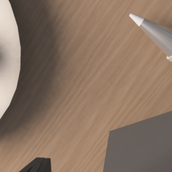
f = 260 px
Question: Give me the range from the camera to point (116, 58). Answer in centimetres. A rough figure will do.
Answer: 16 centimetres

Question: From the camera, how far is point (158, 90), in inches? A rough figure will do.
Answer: 6 inches

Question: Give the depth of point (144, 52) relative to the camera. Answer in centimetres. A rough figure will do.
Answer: 16 centimetres

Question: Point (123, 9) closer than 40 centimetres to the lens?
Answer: yes

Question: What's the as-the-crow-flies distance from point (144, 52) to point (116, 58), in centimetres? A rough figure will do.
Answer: 2 centimetres

